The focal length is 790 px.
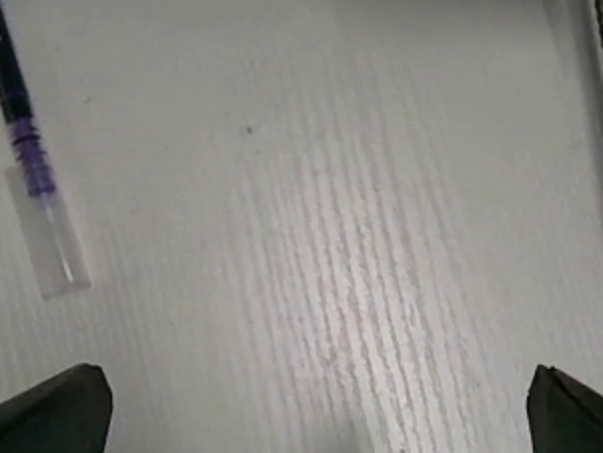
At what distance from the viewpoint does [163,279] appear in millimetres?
254

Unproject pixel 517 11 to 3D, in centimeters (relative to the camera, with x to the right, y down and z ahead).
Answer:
(7.9, -7.8, 28.9)

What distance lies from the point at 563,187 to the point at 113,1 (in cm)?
16.8

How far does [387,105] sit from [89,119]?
0.328 feet

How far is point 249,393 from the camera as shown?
9.71 inches

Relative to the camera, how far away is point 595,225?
0.270 m

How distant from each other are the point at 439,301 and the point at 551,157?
0.067 metres

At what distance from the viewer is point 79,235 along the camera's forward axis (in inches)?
10.10

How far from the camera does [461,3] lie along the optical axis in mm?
288

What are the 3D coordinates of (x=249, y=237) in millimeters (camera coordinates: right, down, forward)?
(-17, 4, 260)

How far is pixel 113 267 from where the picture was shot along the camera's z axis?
254 mm

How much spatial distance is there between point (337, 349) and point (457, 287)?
0.046 metres

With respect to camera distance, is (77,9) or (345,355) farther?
(77,9)

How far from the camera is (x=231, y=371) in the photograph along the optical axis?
0.814ft

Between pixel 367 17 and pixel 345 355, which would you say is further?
pixel 367 17

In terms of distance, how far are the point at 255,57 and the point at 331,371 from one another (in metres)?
0.110

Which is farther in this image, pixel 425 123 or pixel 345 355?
pixel 425 123

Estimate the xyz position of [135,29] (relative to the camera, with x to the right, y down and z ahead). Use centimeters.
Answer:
(-5.6, -6.6, 27.6)

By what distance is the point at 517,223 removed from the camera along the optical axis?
0.878 ft

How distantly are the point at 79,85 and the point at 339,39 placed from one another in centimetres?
8.9

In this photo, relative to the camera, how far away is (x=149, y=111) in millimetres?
269
